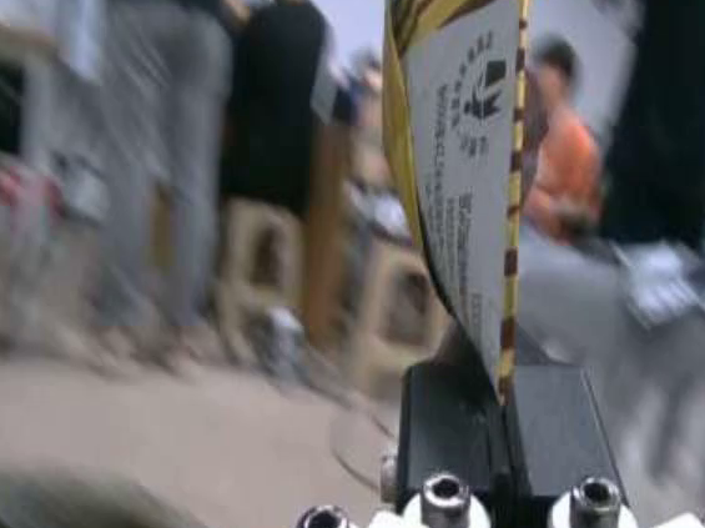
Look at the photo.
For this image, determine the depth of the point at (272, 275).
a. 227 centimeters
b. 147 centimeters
a. 227 centimeters

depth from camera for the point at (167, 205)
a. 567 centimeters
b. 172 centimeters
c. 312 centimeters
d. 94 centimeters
b. 172 centimeters

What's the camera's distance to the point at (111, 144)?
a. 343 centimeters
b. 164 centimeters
b. 164 centimeters

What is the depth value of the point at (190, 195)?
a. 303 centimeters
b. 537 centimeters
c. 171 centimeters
c. 171 centimeters

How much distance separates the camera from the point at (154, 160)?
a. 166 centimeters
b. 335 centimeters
a. 166 centimeters

